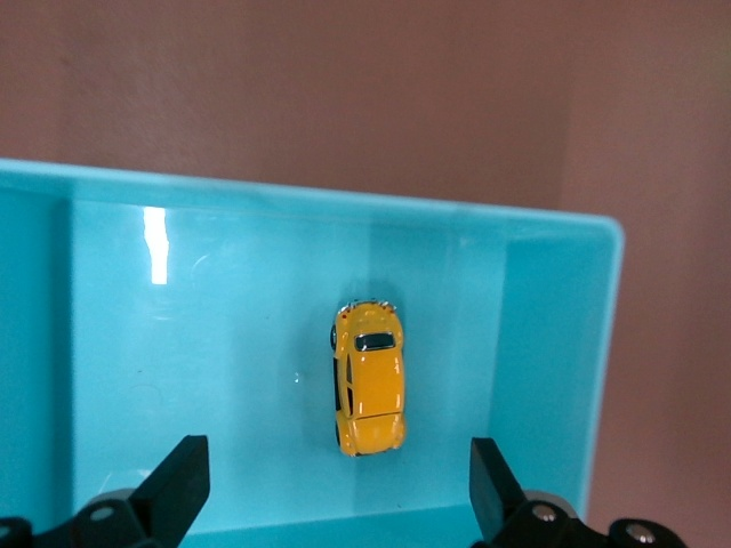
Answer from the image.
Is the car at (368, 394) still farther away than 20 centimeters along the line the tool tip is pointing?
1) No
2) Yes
1
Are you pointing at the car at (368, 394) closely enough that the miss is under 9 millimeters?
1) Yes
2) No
2
